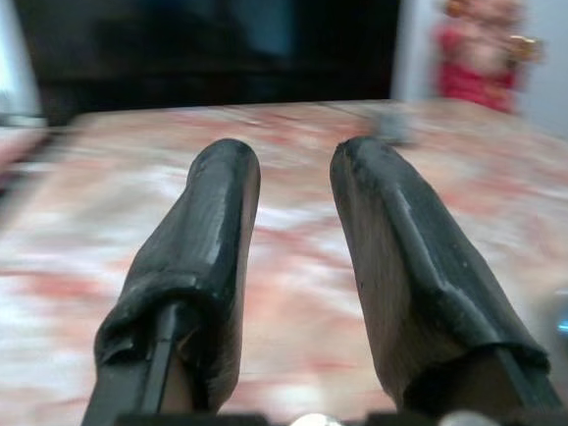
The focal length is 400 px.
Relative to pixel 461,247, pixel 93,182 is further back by 0.454 m.
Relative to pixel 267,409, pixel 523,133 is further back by 0.565 m.
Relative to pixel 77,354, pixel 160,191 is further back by 0.224 m.
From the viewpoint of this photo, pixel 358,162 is 0.081 m away.
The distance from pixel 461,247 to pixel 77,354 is 0.274 m.
